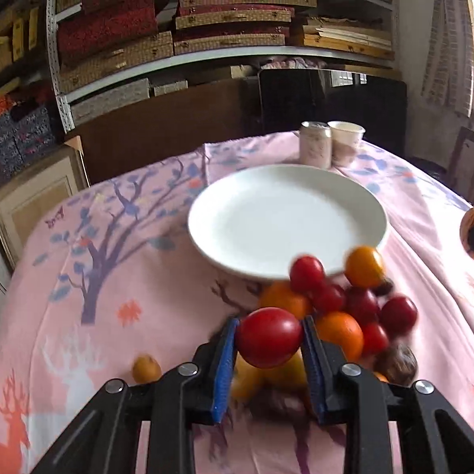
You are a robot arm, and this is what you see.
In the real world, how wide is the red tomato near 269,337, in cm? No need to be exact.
3 centimeters
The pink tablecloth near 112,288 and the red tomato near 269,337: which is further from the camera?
The pink tablecloth
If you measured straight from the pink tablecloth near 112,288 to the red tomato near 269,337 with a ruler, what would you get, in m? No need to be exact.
0.25 meters
